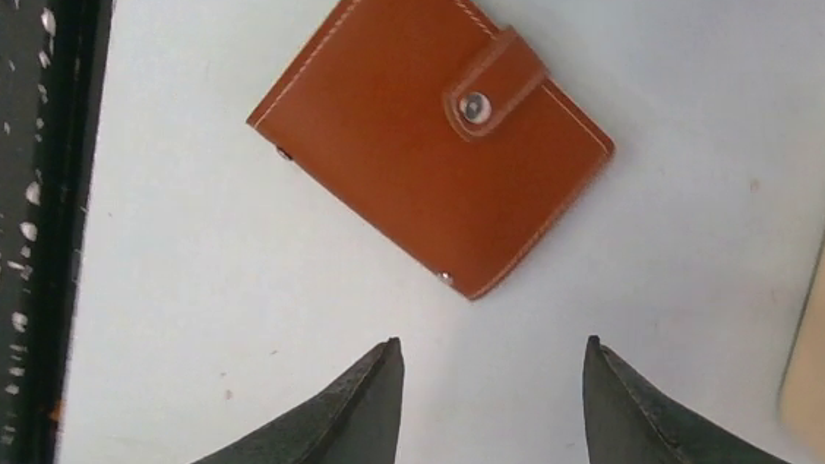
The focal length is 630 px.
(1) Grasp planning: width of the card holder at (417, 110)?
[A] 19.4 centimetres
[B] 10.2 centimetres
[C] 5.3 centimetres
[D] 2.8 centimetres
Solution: B
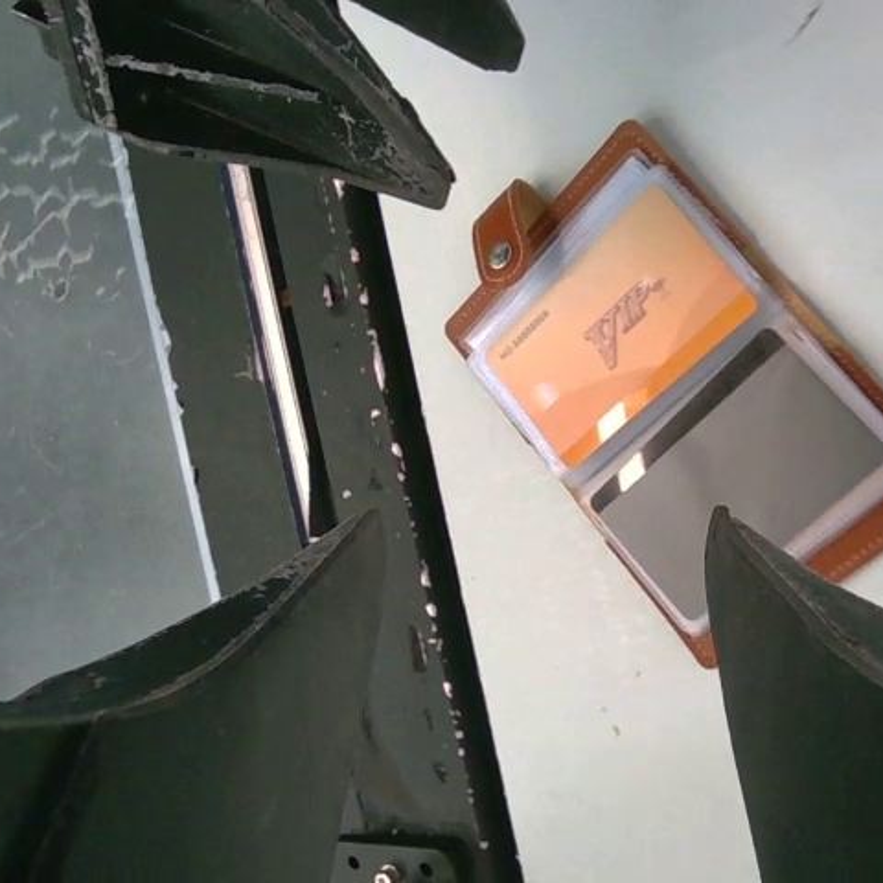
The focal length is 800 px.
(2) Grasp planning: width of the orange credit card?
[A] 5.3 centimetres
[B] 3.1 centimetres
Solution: A
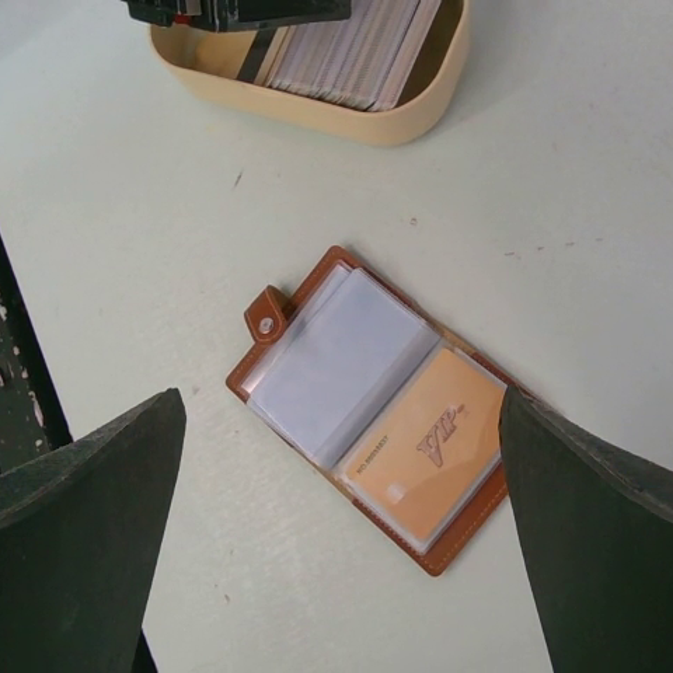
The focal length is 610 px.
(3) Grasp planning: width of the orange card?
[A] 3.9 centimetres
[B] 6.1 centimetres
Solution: B
